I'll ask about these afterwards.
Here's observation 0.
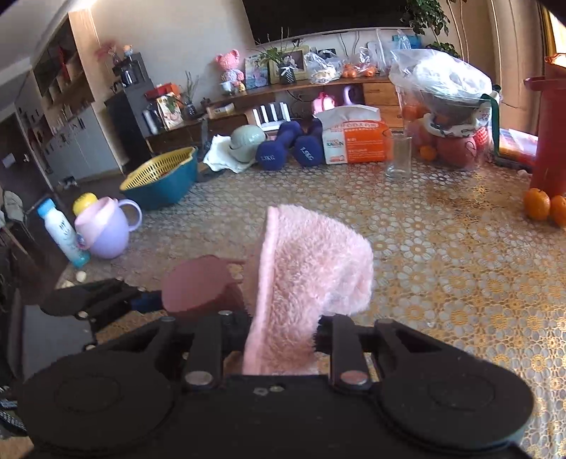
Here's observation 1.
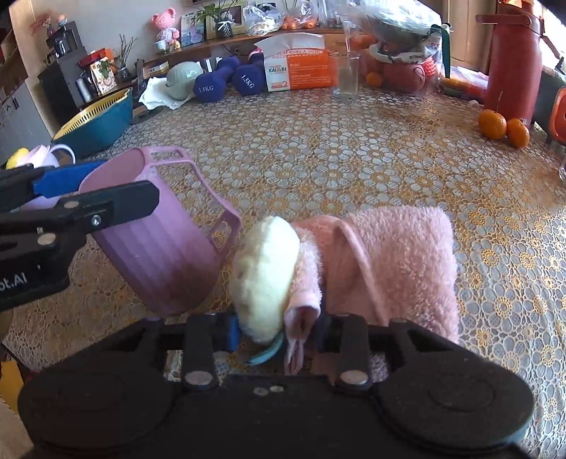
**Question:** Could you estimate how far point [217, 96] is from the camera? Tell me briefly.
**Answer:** Its depth is about 44.4 cm.

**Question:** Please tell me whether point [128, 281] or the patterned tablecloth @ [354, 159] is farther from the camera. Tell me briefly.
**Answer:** That's the patterned tablecloth @ [354, 159].

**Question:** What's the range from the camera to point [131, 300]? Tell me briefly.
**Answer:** 19.7 cm.

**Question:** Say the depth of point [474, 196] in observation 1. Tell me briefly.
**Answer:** The camera is 21.9 cm from point [474, 196] in observation 1.

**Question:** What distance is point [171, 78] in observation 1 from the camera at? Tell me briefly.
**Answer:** It's roughly 44.6 cm from the lens.

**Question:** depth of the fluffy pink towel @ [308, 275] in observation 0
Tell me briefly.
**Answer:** About 10.4 cm.

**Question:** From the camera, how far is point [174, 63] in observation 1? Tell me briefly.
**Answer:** 152.8 cm, roughly.

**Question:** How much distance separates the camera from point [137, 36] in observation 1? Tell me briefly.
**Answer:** Looks like 146.3 cm.

